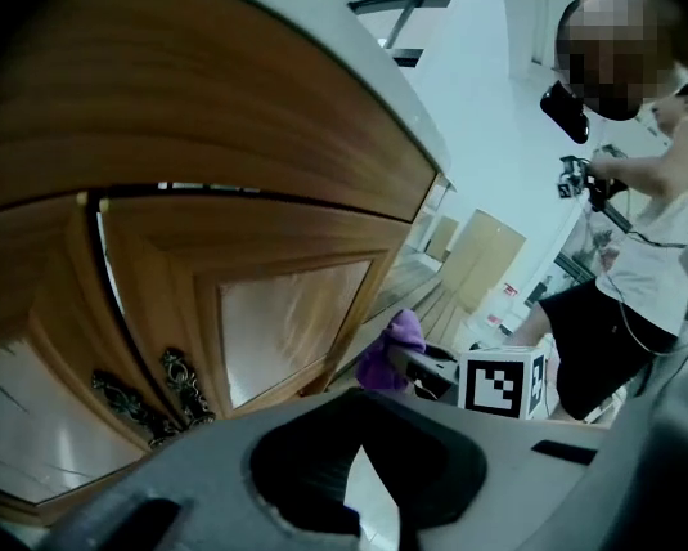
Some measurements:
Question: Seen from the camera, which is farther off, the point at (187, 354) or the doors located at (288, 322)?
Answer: doors located at (288, 322)

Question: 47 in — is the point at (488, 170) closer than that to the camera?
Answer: No

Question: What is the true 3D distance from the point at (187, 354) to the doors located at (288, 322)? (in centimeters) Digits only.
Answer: 8.8

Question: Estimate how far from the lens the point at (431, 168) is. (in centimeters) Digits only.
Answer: 20.0

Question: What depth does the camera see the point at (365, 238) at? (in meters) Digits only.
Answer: 0.184

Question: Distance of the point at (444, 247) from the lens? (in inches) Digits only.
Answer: 79.5

